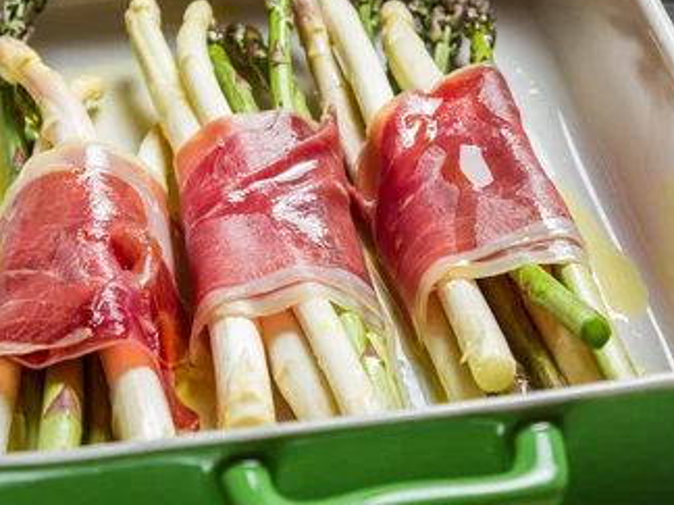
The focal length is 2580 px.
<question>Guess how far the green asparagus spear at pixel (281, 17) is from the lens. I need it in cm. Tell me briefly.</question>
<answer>Close to 78.3 cm.</answer>
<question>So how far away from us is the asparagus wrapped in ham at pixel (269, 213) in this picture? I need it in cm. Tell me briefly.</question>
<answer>I'd estimate 69.1 cm.</answer>
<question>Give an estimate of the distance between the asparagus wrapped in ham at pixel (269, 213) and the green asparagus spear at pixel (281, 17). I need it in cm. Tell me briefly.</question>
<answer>Approximately 10.7 cm.</answer>
